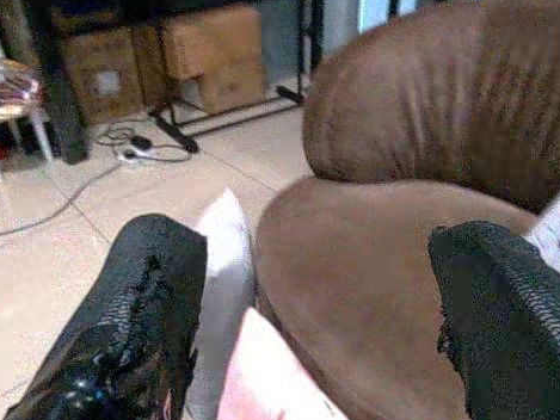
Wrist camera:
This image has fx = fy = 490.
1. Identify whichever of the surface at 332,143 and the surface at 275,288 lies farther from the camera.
The surface at 332,143
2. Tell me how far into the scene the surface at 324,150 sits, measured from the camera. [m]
~0.990 m
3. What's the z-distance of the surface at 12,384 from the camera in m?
~1.097 m
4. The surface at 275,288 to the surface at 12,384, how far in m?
~0.723 m
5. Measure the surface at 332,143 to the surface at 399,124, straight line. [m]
~0.140 m
